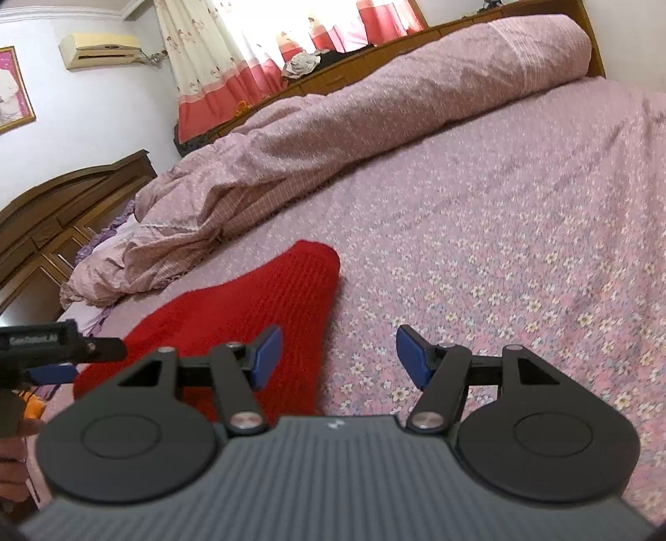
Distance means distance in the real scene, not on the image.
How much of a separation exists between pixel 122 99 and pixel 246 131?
5.345 ft

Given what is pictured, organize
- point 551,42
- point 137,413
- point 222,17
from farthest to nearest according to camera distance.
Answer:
1. point 222,17
2. point 551,42
3. point 137,413

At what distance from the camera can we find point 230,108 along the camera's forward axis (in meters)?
2.26

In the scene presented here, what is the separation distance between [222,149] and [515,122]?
0.96 metres

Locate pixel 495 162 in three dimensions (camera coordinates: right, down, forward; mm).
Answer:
(216, -129, 371)

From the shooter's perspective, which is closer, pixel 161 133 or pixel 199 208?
pixel 199 208

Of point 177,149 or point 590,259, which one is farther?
point 177,149

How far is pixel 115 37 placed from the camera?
1.47m

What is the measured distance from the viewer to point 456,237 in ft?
0.97

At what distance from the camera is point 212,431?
50 millimetres

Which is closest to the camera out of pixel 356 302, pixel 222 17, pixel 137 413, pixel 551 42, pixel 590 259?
pixel 137 413

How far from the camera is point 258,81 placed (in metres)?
2.23

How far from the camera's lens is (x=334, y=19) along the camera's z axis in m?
1.99

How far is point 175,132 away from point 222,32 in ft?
3.20

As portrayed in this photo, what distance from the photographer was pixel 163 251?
0.64 metres

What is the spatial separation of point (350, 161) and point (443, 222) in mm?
327

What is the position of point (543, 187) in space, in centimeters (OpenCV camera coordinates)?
(22.2, -7.5, 27.5)

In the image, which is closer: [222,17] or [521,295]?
[521,295]

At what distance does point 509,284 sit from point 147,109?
9.133 feet

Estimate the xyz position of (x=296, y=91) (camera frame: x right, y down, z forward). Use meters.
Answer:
(-0.304, -1.239, 2.073)

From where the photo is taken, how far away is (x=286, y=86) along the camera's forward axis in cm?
229.4

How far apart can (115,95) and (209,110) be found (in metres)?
0.84

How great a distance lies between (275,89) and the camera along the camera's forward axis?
2.32m
